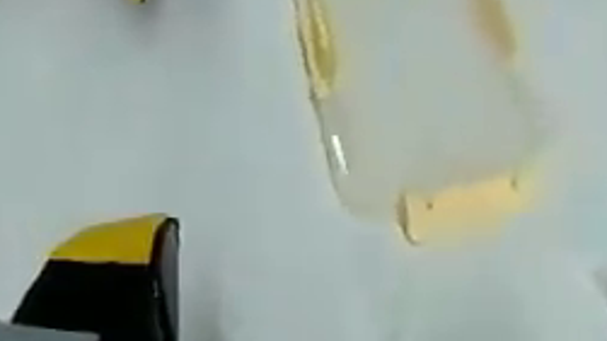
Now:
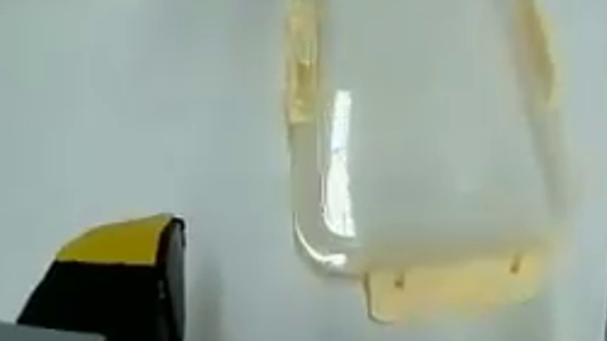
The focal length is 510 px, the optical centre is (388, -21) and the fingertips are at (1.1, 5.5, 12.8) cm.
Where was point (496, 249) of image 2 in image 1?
[498, 173]
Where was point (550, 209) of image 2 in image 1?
[533, 138]
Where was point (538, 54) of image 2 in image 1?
[502, 28]
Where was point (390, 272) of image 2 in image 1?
[422, 196]
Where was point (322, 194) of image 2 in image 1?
[349, 147]
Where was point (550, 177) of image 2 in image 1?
[529, 114]
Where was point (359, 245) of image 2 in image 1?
[386, 182]
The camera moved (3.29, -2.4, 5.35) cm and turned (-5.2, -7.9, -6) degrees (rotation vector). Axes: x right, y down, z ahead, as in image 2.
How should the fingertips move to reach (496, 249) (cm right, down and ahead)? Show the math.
In image 1: (498, 173)
Lens distortion: too large to triangulate
Estimated depth ≈ 16.9 cm
Right of the camera ≈ 4.0 cm
Down from the camera ≈ 10.1 cm
Offset = (right, down, depth) - fingertips = (4.0, 10.1, 16.9) - (1.1, 5.5, 12.8) = (2.9, 4.6, 4.1) cm
Between the fingers? no
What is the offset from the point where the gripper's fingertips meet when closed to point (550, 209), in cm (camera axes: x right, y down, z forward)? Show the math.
In image 1: (533, 138)
Lens distortion: too large to triangulate
Estimated depth ≈ 18.3 cm
Right of the camera ≈ 6.5 cm
Down from the camera ≈ 9.2 cm
Offset = (right, down, depth) - fingertips = (6.5, 9.2, 18.3) - (1.1, 5.5, 12.8) = (5.4, 3.7, 5.5) cm
Between the fingers? no
